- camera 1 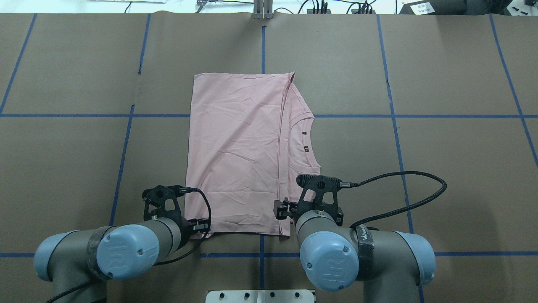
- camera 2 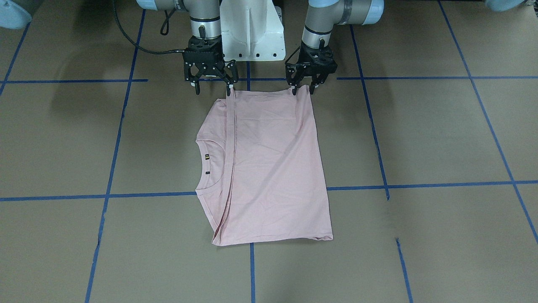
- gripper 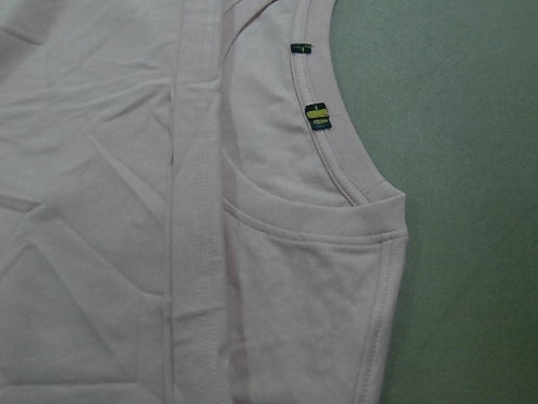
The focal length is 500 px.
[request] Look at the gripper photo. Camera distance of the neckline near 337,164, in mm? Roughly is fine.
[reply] ~261 mm
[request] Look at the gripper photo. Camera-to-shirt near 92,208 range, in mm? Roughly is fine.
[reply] ~261 mm
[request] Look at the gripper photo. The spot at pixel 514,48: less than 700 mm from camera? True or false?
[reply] true
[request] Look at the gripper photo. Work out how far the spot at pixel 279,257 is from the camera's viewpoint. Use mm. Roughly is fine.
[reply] ~244 mm
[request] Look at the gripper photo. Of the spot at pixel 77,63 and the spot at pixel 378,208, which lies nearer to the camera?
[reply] the spot at pixel 378,208
